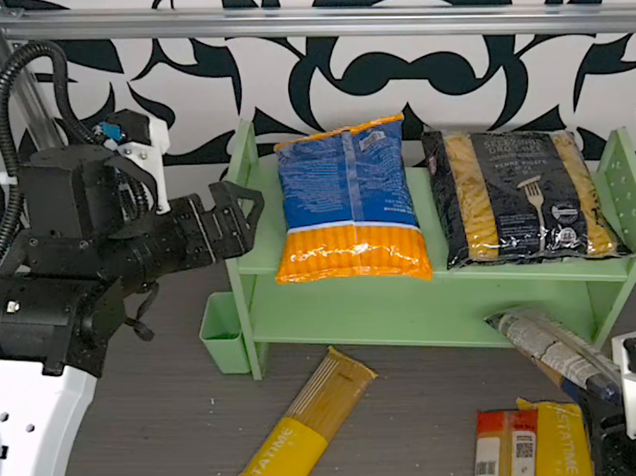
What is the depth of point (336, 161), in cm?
84.1
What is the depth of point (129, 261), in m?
0.527
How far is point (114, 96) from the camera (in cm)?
106.5
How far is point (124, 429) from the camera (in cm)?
97.3
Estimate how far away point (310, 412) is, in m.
0.952
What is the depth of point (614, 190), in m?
0.894
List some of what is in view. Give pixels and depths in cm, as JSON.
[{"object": "black penne pasta bag", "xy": [506, 196], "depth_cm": 80.9}, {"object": "small green bin", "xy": [227, 342], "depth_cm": 95.2}]
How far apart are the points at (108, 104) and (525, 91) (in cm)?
68.4
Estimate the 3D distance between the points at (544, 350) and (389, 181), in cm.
28.0
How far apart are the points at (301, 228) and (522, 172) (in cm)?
29.0
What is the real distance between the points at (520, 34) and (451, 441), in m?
0.621
